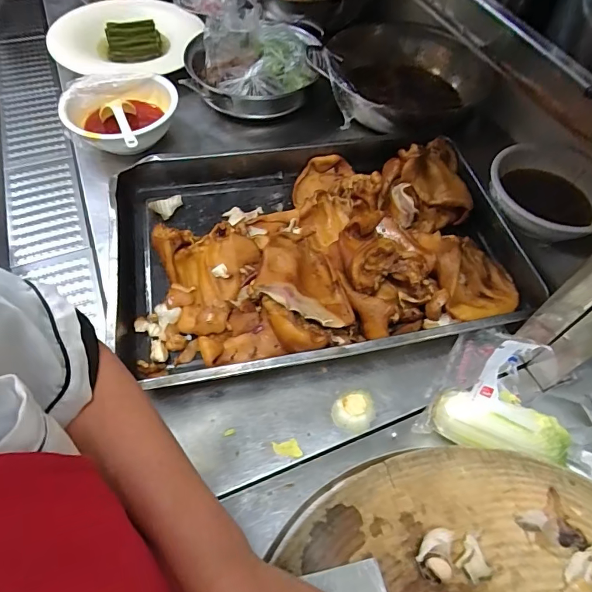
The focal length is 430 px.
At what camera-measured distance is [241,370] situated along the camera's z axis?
20.05 inches

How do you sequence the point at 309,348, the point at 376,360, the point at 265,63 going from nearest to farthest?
the point at 309,348
the point at 376,360
the point at 265,63

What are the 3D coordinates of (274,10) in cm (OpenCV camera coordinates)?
(-5.2, -68.0, 101.7)

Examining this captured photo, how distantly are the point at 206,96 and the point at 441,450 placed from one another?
72.9 cm

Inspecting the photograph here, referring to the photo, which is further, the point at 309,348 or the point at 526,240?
the point at 526,240

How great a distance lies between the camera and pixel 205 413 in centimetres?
52.7

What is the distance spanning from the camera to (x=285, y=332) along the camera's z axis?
1.717 feet

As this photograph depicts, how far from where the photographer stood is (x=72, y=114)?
805 mm

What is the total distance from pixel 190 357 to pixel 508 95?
74.0cm

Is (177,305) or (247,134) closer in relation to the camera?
(177,305)

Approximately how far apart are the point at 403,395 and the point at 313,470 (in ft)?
0.510

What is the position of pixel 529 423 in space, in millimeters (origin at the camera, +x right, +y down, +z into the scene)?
(252, 137, 459)

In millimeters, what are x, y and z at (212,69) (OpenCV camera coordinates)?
(-175, -472, 888)

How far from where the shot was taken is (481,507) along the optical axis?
407 millimetres

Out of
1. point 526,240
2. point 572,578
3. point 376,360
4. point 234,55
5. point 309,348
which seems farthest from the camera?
point 234,55

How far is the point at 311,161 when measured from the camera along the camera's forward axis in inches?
28.98

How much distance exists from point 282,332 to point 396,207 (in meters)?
0.270

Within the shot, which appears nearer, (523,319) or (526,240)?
(523,319)

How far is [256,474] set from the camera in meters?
0.491

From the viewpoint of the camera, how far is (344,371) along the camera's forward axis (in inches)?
22.22

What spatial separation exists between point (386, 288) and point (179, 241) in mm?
296

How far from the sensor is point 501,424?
465 millimetres

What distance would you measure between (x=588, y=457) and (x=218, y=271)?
1.687ft
